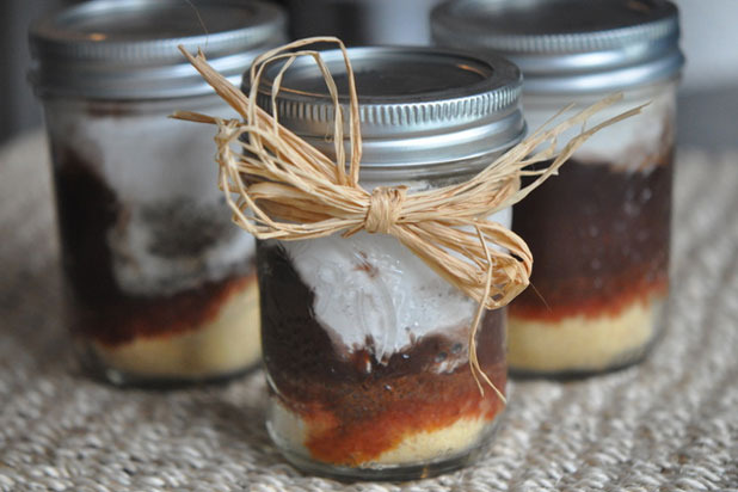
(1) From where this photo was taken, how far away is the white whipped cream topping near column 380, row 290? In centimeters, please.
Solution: 40.3
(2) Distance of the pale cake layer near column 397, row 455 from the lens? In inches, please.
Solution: 16.5
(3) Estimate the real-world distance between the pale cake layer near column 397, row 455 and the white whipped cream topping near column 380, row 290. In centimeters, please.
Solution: 4.9
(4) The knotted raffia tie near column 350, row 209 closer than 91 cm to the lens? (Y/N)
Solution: Y
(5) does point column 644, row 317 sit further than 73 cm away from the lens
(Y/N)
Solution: N
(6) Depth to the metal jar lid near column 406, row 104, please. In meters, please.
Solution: 0.391
